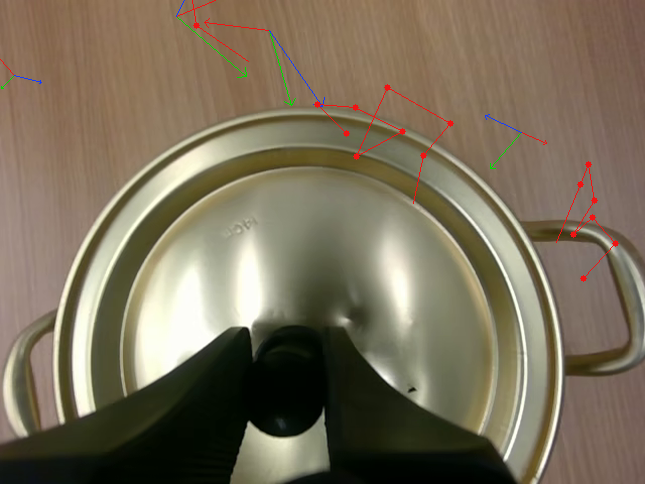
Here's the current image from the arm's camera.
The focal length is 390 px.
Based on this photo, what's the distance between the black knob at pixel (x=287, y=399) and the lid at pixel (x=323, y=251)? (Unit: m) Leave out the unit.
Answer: 0.053
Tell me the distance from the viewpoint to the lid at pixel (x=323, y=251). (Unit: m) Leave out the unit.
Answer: 0.144
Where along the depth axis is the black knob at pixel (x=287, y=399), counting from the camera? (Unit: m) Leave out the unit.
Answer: 0.113
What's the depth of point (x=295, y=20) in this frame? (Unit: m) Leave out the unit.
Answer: 0.231
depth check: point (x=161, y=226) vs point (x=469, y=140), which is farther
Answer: point (x=469, y=140)
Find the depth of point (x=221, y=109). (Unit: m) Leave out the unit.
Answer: 0.232
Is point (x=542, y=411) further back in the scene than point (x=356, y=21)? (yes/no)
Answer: no
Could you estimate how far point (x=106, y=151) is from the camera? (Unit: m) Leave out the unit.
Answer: 0.236
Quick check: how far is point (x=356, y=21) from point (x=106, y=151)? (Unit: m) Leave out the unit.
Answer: 0.169
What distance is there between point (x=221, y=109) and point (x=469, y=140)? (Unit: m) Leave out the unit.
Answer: 0.146
